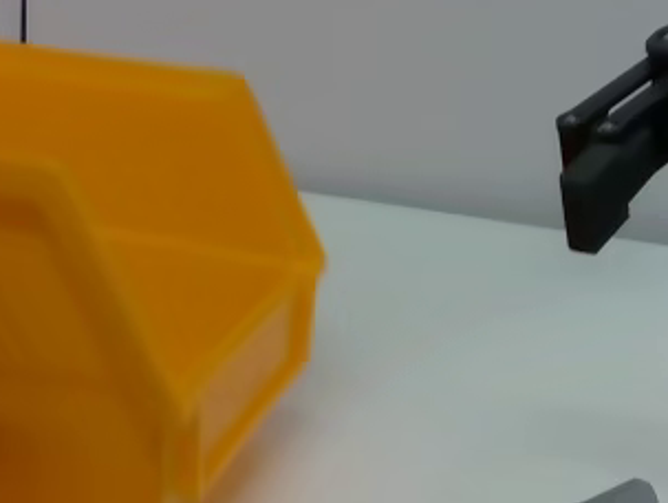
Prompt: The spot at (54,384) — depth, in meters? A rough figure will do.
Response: approximately 0.35 meters

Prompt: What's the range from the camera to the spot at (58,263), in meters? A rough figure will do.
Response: approximately 0.34 meters

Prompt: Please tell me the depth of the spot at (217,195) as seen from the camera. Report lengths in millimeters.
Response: approximately 460 millimeters

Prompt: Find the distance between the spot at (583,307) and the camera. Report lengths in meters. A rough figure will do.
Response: approximately 0.63 meters

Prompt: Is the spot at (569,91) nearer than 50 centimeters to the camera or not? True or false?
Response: false

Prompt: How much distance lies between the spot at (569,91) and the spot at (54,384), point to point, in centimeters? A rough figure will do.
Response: approximately 46 centimeters

